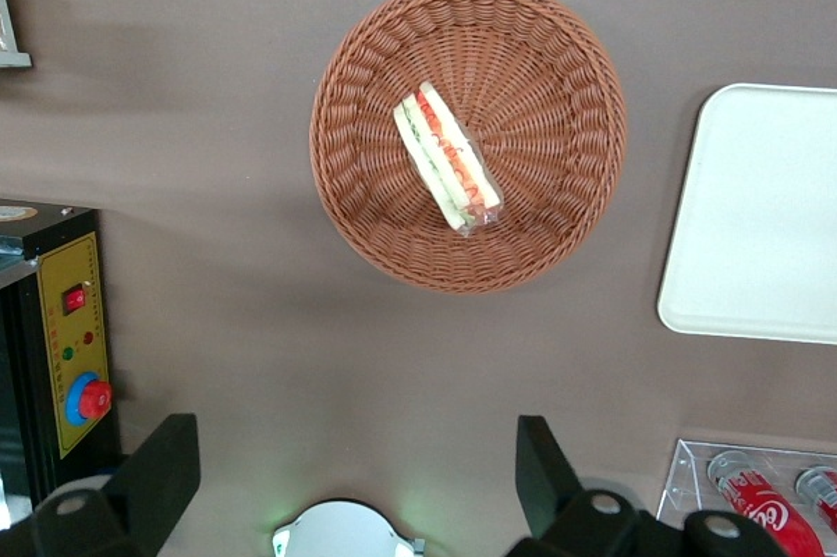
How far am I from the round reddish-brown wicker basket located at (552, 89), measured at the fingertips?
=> Measured from the fingertips, the round reddish-brown wicker basket located at (552, 89) is 44.3cm away.
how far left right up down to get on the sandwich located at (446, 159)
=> Lining the jaws up with the sandwich located at (446, 159) requires a translation of 5.2cm to the right and 7.8cm up.
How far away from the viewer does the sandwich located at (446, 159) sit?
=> The picture puts the sandwich located at (446, 159) at a depth of 47.1cm.
